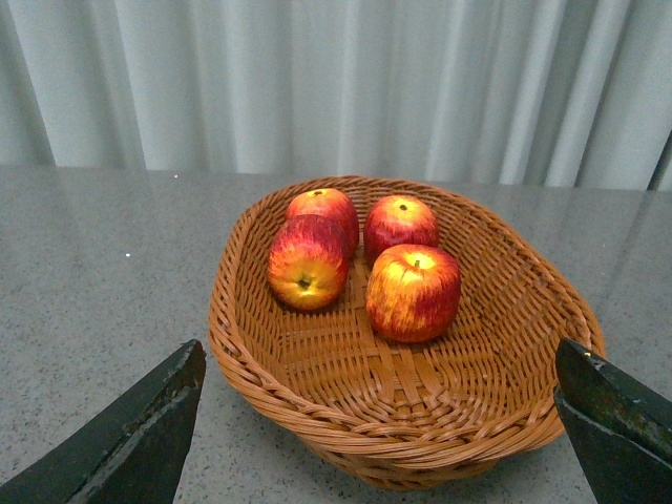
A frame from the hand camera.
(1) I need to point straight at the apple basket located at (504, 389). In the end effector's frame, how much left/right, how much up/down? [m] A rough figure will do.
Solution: Go 0.10 m right and 0.14 m down.
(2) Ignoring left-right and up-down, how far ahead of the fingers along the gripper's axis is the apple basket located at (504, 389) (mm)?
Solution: Looks like 115 mm.
